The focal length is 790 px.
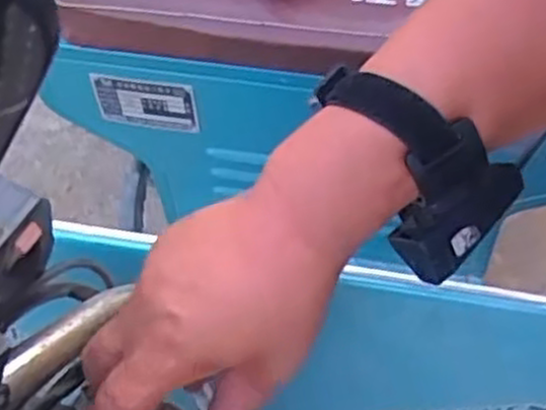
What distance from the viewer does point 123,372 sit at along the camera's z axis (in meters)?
0.358

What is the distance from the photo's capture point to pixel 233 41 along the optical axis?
79.4 centimetres

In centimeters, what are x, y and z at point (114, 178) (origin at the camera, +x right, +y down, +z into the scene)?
(-29.4, -5.3, 148.3)

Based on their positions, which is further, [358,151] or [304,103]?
[304,103]

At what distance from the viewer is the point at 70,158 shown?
149.3 cm

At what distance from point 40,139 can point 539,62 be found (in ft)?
4.232

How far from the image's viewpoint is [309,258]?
1.169ft

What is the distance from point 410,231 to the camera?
1.313 ft

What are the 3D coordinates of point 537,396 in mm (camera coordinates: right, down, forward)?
(159, 113, 488)

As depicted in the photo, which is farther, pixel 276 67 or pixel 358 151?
pixel 276 67

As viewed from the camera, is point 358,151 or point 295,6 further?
point 295,6

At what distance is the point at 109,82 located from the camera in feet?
2.917

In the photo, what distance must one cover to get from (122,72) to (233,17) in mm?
159

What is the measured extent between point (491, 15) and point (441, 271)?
129 mm

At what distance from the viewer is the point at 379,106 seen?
35.3 cm

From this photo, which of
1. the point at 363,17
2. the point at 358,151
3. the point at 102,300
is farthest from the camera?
the point at 363,17

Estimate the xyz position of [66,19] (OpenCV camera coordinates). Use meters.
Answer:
(-0.219, -0.196, 0.823)

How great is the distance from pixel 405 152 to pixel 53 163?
48.28 inches

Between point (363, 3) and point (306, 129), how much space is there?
453 millimetres

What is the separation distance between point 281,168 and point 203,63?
19.21 inches

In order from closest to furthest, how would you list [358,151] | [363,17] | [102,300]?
1. [358,151]
2. [102,300]
3. [363,17]

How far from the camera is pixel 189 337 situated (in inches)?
13.89

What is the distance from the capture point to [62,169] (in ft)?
4.844
